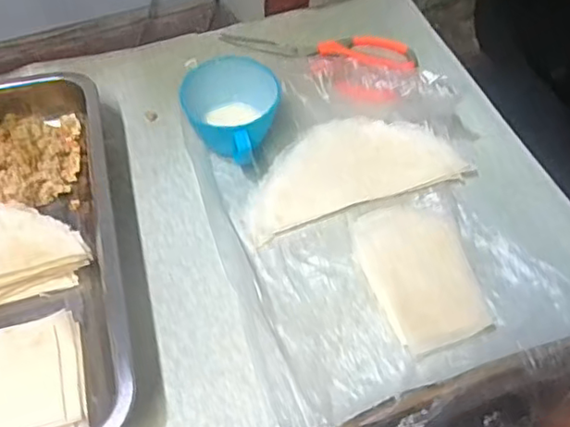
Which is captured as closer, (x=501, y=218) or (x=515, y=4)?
(x=501, y=218)

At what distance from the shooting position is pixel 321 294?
479 mm

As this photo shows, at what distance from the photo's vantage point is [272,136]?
21.97 inches

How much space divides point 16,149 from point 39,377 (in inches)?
8.15

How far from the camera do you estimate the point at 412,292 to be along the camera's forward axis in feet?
1.536

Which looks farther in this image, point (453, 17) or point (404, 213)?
point (453, 17)

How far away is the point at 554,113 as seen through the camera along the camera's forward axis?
4.396 feet

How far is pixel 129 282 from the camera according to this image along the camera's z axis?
48.0 centimetres

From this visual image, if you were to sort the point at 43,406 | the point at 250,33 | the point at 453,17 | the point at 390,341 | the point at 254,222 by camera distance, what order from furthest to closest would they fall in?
the point at 453,17 > the point at 250,33 > the point at 254,222 > the point at 390,341 > the point at 43,406

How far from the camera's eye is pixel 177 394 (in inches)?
17.02

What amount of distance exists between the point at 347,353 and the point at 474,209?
176mm

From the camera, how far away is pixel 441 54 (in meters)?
0.625

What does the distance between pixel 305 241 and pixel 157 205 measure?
0.439 ft

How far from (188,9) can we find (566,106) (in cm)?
92.5

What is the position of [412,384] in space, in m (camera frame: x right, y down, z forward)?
(0.091, 0.121, 0.427)

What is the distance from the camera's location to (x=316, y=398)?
0.420 meters

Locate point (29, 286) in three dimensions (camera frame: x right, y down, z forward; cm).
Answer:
(-19.7, 5.6, 46.2)

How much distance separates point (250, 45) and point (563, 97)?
0.936m

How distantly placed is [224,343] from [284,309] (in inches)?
2.09

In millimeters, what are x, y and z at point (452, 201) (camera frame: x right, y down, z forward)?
(146, -10, 524)

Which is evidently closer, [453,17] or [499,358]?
[499,358]

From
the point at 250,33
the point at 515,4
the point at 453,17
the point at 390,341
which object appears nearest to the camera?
the point at 390,341

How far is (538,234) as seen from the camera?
0.509 meters
